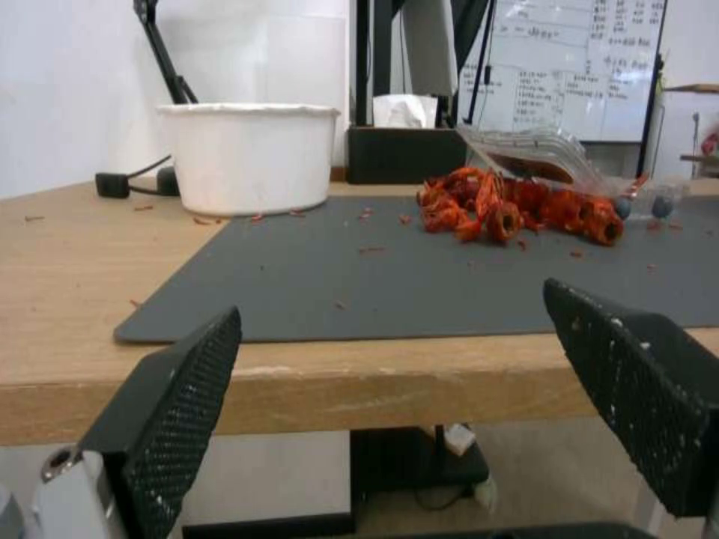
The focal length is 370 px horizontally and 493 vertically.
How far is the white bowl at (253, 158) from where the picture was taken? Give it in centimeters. 38.7 cm
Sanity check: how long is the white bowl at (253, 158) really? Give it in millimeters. 180 mm
